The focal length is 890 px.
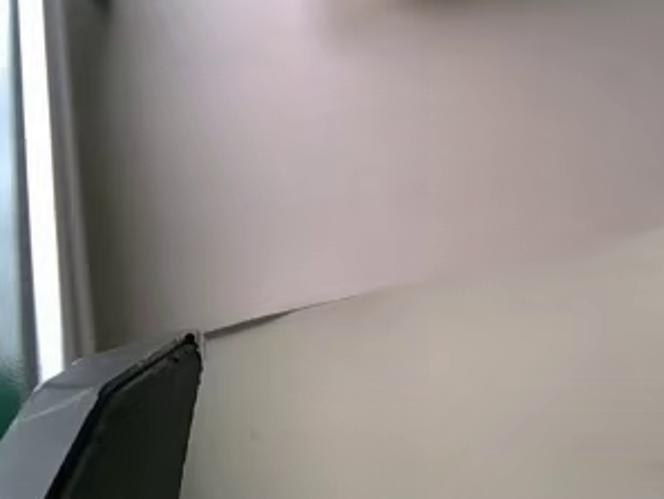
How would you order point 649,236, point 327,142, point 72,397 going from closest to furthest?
point 72,397
point 649,236
point 327,142

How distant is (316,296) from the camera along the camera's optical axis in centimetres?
29.2

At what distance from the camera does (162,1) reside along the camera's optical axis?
413 millimetres

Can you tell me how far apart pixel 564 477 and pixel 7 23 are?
225mm

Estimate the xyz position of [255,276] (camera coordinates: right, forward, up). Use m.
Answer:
(-0.025, 0.303, -0.009)

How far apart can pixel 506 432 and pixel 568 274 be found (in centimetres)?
5.9

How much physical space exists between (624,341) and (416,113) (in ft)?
0.408

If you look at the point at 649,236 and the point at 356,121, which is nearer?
the point at 649,236

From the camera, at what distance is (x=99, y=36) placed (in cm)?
40.7

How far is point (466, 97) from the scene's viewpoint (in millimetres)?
334

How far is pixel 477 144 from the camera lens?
31.8 centimetres

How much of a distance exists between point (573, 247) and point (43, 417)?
0.747 ft

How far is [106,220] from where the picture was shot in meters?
0.335

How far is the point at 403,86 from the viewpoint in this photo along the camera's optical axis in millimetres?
345

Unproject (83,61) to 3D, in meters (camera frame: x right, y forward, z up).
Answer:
(-0.105, 0.398, 0.080)

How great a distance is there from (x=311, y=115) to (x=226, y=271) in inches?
3.01

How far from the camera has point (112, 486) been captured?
0.076m

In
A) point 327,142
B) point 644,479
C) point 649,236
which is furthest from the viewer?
point 327,142

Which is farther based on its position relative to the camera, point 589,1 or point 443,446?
point 589,1

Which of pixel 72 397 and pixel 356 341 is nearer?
pixel 72 397

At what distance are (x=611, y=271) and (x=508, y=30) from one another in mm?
125

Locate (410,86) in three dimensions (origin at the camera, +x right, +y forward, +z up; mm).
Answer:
(31, 344, 62)

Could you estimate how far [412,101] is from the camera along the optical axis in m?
0.339
